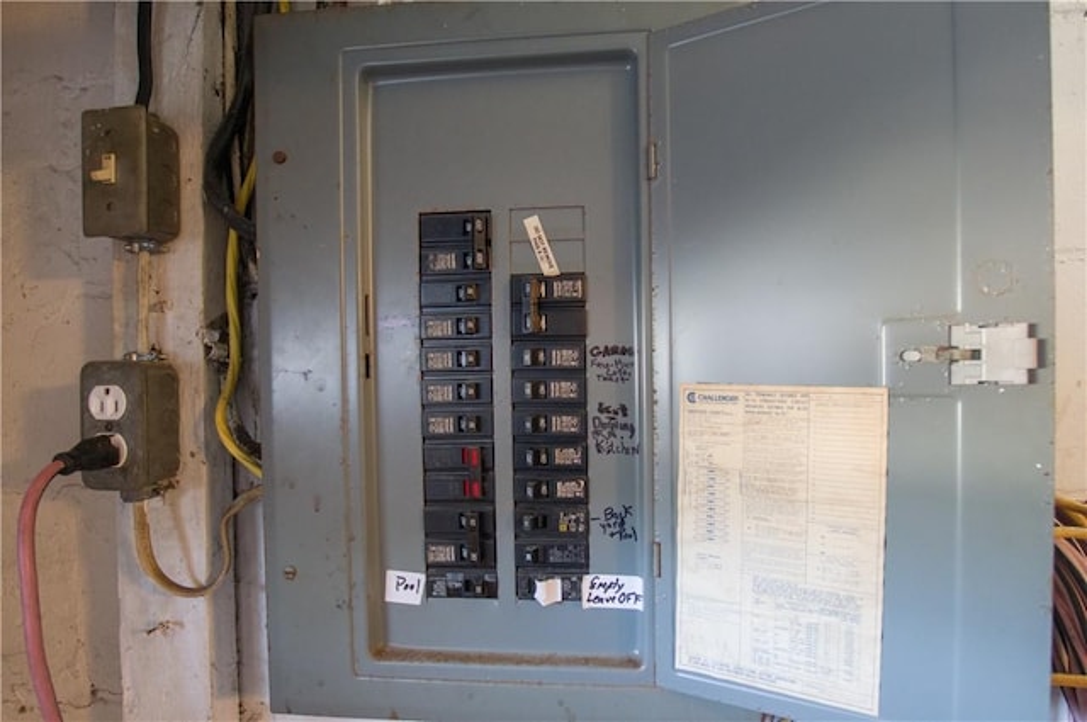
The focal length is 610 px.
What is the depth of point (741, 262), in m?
0.440
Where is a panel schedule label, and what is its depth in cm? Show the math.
Pixel: (783, 537)
Opposite edges: (773, 388), (794, 693)
Apparent span = sqrt((794 - 773)^2 + (693 - 388)^2) = 306 px
Actual span: about 21.3 cm
Distance = focal length * actual span / apparent span = 610 * 21.3 / 306 = 42.5 cm
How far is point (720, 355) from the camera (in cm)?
44.4
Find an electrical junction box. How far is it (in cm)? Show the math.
Pixel: (129, 175)
Opposite edges: (118, 107), (141, 240)
Apparent span = sqrt((141 - 118)^2 + (240 - 107)^2) = 135 px
Actual span: about 11.3 cm
Distance = focal length * actual span / apparent span = 610 * 11.3 / 135 = 51.1 cm
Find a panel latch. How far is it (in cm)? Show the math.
Pixel: (982, 354)
Opposite edges: (899, 355), (1036, 354)
Apparent span = sqrt((1036 - 899)^2 + (355 - 354)^2) = 137 px
Actual span: about 8.7 cm
Distance = focal length * actual span / apparent span = 610 * 8.7 / 137 = 38.7 cm
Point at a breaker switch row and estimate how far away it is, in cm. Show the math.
Pixel: (457, 405)
Opposite edges: (454, 214), (461, 595)
Apparent span = sqrt((461 - 454)^2 + (595 - 214)^2) = 381 px
Actual span: about 30.5 cm
Distance = focal length * actual span / apparent span = 610 * 30.5 / 381 = 48.8 cm
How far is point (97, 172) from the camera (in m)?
0.513
